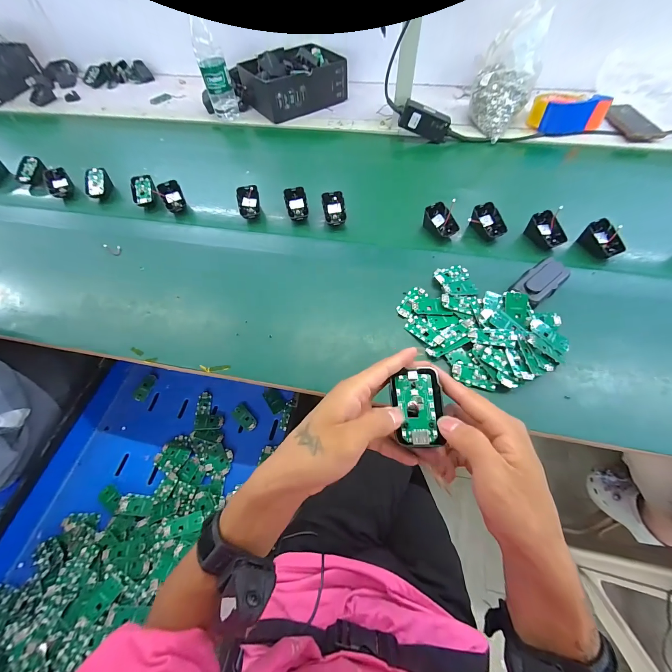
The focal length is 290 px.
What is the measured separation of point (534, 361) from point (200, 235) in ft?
2.105

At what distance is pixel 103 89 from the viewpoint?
982 millimetres

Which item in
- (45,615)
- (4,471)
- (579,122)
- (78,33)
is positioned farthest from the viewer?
(78,33)

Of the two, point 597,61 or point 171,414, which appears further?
point 597,61

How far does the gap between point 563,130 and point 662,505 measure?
0.920 metres

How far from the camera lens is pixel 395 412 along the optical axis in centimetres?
24.2

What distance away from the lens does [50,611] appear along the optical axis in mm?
474

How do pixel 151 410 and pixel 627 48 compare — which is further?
pixel 627 48

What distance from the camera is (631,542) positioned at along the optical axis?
0.779 meters

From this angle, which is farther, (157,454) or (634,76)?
(634,76)

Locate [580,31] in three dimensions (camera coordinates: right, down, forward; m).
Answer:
(1.053, -1.311, 1.268)

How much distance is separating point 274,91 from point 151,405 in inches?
32.38

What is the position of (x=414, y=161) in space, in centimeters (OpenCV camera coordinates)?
(21.2, -47.4, 79.8)

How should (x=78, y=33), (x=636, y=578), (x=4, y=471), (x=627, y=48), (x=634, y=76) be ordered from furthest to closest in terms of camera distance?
(x=627, y=48), (x=78, y=33), (x=634, y=76), (x=636, y=578), (x=4, y=471)

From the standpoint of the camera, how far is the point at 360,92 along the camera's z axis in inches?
33.02

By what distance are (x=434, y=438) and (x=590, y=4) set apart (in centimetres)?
197.0

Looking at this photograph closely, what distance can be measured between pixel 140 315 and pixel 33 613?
1.674 feet

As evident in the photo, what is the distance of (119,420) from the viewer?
655 millimetres

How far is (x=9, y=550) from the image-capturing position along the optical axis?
514 mm

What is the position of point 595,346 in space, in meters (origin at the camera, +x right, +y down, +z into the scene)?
(0.505, 0.021, 0.573)

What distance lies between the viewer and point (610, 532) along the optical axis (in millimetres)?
821

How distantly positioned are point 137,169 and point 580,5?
1.851 metres

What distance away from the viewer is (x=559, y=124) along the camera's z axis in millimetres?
701
